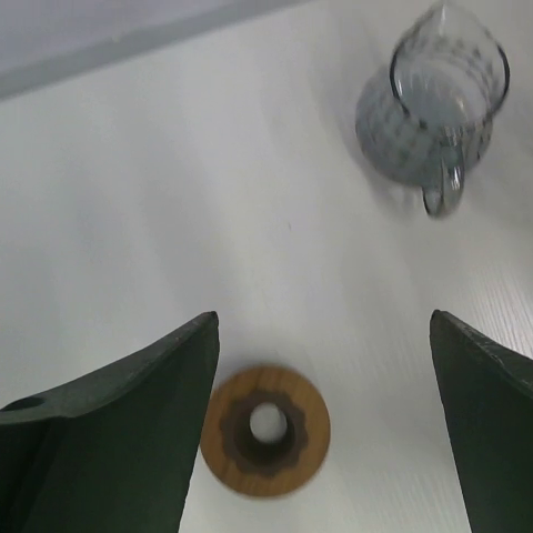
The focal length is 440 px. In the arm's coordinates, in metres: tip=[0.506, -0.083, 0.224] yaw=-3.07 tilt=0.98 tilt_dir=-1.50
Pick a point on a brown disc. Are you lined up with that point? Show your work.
Brown disc: at (257, 469)
Spot straight below the gripper: (328, 317)
Offset right in the picture ≈ -0.055 m
Offset up in the picture ≈ -0.113 m
Picture right, in the arm's axes = (cos(yaw), sin(yaw)) = (cos(-3.07), sin(-3.07)) = (-0.997, -0.072)
Picture up, in the arm's axes = (-sin(yaw), cos(yaw)) = (0.072, -0.997)
Move = offset right · picture right + offset up · picture up = -0.055 · (-0.997, -0.072) + (-0.113) · (0.072, -0.997) = (0.047, 0.117) m
Goal = tip + move = (0.506, -0.083) + (0.047, 0.117) = (0.553, 0.034) m
Length of the move = √(0.047² + 0.117²) = 0.126 m
Lined up (within 0.02 m)? 0.126 ≥ 0.02, so no
